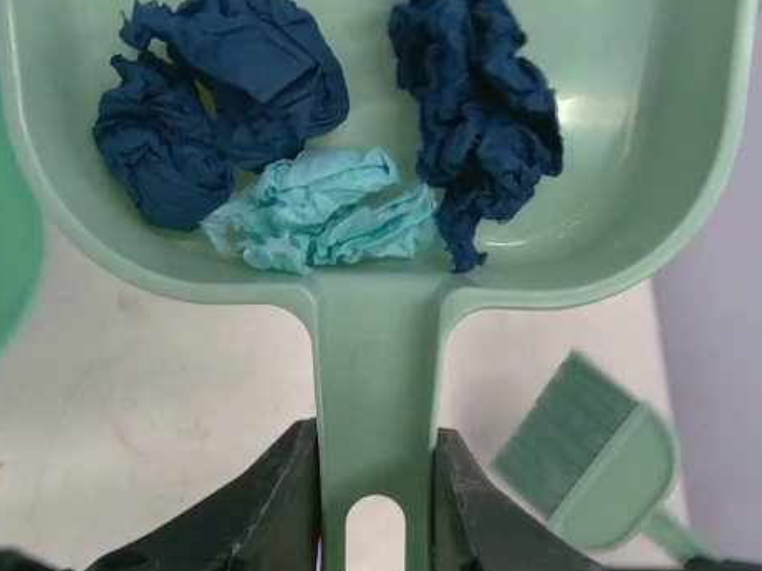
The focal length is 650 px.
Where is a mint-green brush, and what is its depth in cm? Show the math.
Pixel: (592, 457)
Edge pixels: (528, 414), (716, 556)
Apparent size = √((716 - 528)² + (556 - 414)²) = 236 px
True size ≈ 15.6 cm
Distance from the camera = focal length · true size / apparent size = 650 · 15.6 / 236 = 43.0 cm
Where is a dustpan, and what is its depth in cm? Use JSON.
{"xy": [640, 42], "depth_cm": 14.2}
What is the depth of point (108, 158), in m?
0.135
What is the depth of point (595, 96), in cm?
14.6
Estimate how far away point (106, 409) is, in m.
0.419
